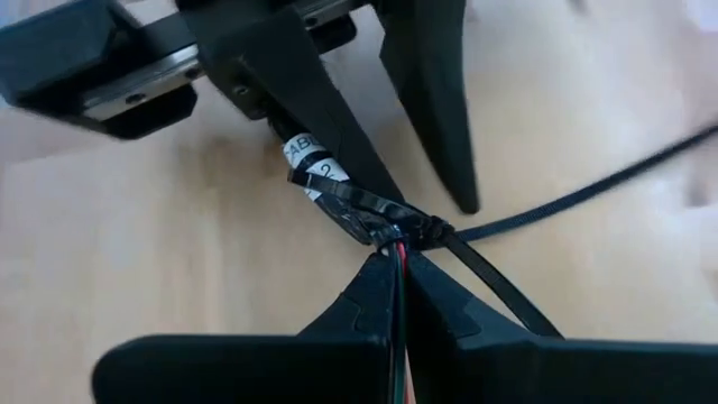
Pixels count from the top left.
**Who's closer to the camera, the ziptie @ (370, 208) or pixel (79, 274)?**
The ziptie @ (370, 208).

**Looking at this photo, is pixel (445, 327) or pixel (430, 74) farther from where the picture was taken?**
Pixel (430, 74).

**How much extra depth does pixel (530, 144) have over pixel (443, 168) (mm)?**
50 millimetres.

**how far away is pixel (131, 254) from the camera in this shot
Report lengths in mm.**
185 millimetres.

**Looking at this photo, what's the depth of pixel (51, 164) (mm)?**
208 millimetres.

